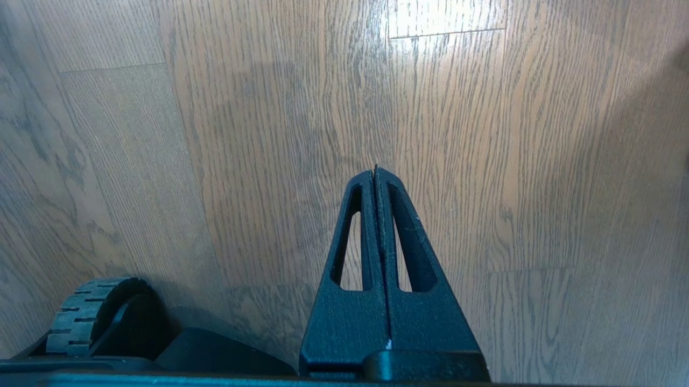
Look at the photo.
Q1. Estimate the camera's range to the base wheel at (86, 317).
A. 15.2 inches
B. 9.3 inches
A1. A.

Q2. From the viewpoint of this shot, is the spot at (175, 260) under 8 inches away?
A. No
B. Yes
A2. A.

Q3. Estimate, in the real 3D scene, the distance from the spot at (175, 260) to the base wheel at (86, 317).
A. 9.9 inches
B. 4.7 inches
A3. B.

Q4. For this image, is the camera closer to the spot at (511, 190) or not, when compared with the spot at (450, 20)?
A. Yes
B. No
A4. B.

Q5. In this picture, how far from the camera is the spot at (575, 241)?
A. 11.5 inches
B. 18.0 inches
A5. B.

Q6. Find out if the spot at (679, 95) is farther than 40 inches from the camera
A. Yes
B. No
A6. B.

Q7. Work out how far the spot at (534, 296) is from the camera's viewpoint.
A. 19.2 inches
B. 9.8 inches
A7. A.

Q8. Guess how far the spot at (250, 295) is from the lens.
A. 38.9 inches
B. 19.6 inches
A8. B.

